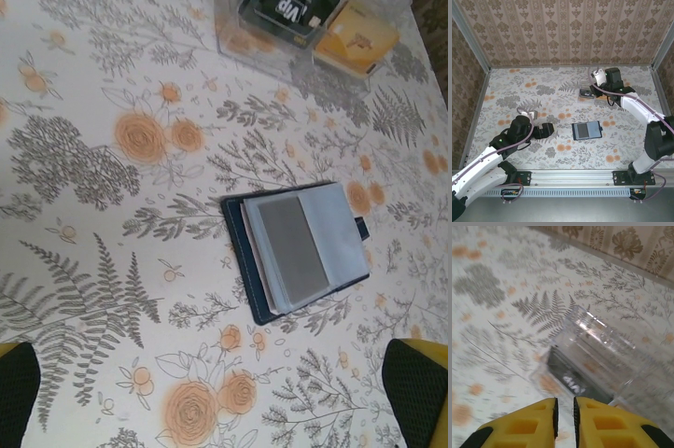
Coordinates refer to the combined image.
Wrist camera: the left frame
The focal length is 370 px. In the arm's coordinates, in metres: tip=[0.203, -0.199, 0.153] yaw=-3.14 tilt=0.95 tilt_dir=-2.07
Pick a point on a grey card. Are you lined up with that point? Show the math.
Grey card: at (292, 250)
Where the gripper would land if lowered straight down: (69, 357)
Error right in the image ≈ 0.171 m
Error up in the image ≈ 0.083 m
Image right, in the arm's axes = (cos(yaw), sin(yaw)) = (cos(-3.14), sin(-3.14)) = (-1.000, -0.002)
Image up, in the arm's axes = (-sin(yaw), cos(yaw)) = (0.002, -1.000)
Move = error right × image right + error up × image up = 0.171 × (-1.000, -0.002) + 0.083 × (0.002, -1.000) = (-0.171, -0.083) m
New position = tip + move = (0.203, -0.199) + (-0.171, -0.083) = (0.032, -0.282) m
Distance to move = √((-0.171)² + (-0.083)²) = 0.190 m
Lined up (within 0.02 m)? 0.190 ≥ 0.02, so no
